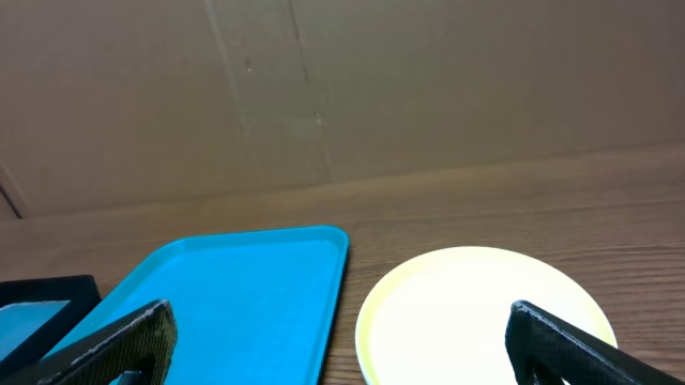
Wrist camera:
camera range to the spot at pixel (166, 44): 60 centimeters
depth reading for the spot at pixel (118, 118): 68 centimeters
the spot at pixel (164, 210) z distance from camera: 70 centimeters
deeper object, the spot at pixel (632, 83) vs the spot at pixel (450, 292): The spot at pixel (632, 83)
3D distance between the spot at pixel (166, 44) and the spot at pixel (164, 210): 32 centimeters
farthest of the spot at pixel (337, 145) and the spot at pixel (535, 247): The spot at pixel (337, 145)
